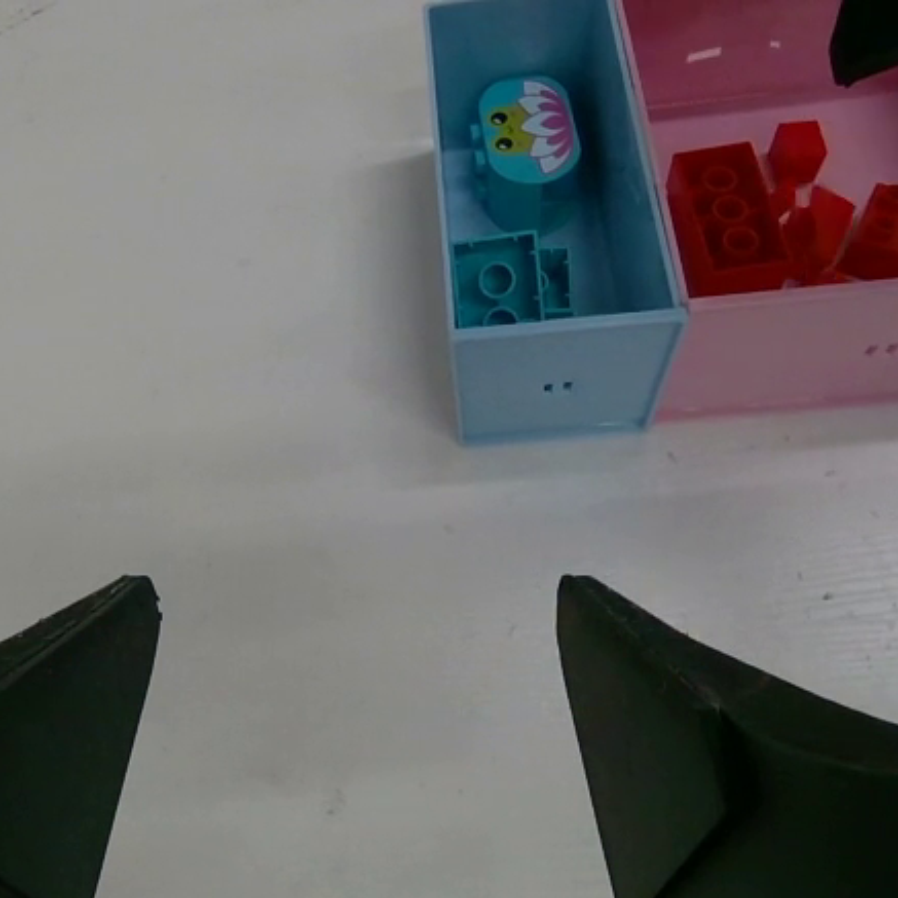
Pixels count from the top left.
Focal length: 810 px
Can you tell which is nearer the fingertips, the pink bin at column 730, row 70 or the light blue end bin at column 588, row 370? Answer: The light blue end bin
